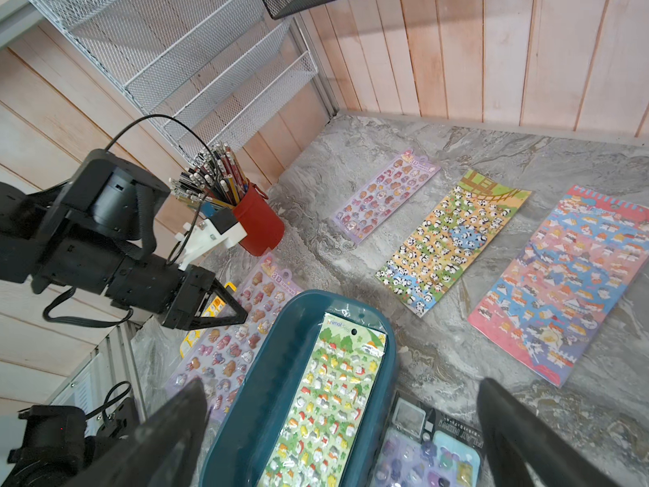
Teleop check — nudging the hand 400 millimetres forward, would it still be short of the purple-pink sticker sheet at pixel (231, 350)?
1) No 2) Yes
1) No

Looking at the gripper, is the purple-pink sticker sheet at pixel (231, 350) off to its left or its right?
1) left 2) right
1) left

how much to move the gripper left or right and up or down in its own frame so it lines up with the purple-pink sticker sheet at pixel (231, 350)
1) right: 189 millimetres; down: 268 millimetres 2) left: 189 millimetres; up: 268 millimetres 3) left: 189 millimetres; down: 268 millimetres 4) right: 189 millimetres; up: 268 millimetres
3) left: 189 millimetres; down: 268 millimetres

